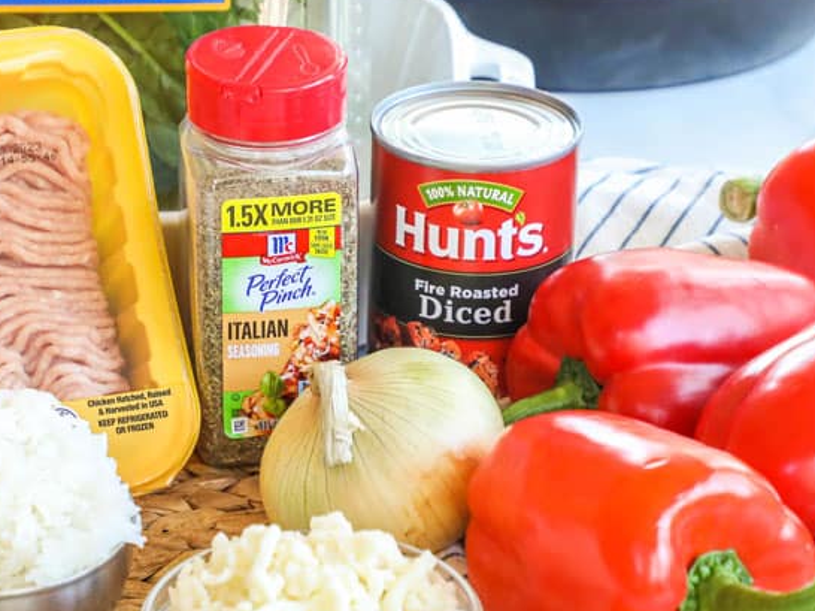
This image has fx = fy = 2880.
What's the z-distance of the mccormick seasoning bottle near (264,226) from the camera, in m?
0.983 metres.

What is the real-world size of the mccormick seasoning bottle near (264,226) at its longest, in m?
0.149 metres.

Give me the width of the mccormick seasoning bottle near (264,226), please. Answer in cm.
5.8 centimetres.

